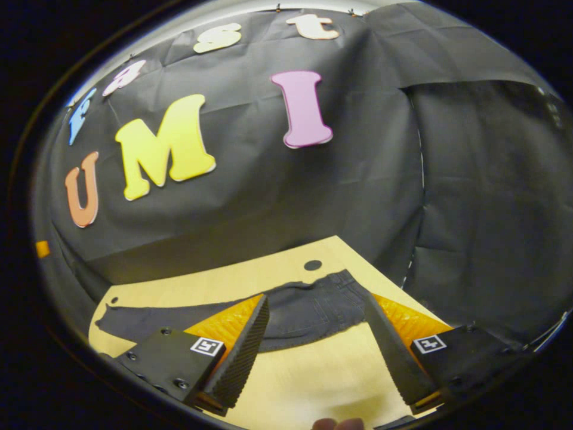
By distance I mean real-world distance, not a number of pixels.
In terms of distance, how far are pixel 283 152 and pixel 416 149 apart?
0.52 meters

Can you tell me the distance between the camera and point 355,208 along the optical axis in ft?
2.20

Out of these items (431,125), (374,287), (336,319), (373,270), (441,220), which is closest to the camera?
(336,319)

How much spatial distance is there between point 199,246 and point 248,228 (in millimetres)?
191

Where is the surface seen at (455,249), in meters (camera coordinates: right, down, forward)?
(0.702, 0.162, 0.554)

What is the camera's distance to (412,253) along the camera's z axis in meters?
0.75

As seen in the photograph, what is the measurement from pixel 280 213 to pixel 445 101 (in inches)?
31.49

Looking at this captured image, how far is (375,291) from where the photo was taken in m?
0.37

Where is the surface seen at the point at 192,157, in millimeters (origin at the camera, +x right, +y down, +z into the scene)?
(-292, -194, 507)

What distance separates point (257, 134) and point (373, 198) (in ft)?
1.55

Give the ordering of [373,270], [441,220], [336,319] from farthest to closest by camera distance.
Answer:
[441,220] > [373,270] > [336,319]

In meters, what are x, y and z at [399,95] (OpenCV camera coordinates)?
(0.415, -0.550, 0.510)

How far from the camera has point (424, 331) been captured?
0.06 meters

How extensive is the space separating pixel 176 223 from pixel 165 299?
0.29 m

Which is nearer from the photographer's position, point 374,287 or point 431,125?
point 374,287

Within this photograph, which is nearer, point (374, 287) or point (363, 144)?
point (374, 287)

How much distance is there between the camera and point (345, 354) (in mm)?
229

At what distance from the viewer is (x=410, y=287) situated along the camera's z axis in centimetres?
78.2

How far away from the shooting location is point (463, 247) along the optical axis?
51.8 centimetres

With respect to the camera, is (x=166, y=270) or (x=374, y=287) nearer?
(x=374, y=287)

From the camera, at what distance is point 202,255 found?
617 mm

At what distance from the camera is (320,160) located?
589mm

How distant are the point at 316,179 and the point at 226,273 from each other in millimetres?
469
